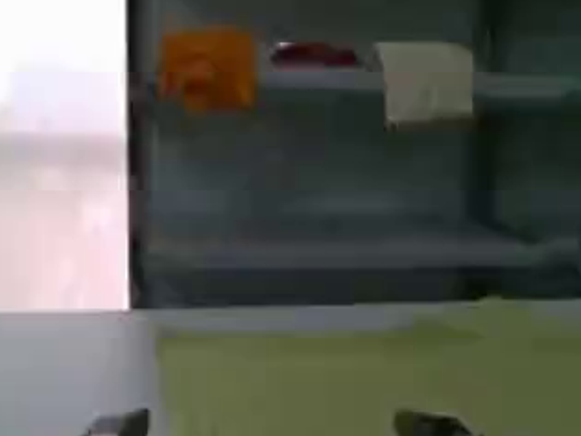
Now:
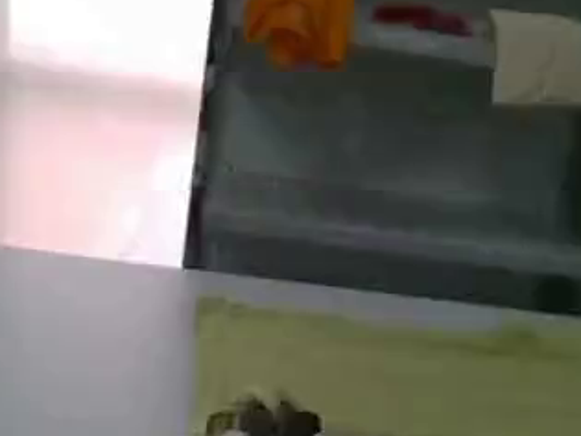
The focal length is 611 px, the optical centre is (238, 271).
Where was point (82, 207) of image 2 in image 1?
[22, 265]
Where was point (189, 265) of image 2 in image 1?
[135, 306]
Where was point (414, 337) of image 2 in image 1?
[341, 341]
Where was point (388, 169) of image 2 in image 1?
[308, 191]
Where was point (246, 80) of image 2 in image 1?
[167, 128]
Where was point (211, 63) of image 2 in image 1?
[131, 112]
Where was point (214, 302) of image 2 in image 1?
[168, 337]
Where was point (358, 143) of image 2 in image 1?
[277, 171]
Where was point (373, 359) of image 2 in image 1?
[309, 364]
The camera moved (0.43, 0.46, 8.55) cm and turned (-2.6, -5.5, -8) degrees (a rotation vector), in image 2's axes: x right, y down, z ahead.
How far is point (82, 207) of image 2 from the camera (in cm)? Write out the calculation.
Match in image 1: (22, 265)
Lens distortion: small
Corrected for the turn = (22, 265) rotated by (2.6, 5.5, 8) degrees = (90, 213)
Shift in x = 90 − 82 = 8 px, too small to triangulate
Depth ≈ 173.1 cm
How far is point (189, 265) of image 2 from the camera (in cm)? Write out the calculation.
Match in image 1: (135, 306)
Lens distortion: small
Corrected for the turn = (135, 306) rotated by (2.6, 5.5, 8) degrees = (193, 268)
Shift in x = 193 − 189 = 4 px, too small to triangulate
Depth ≈ 152.7 cm
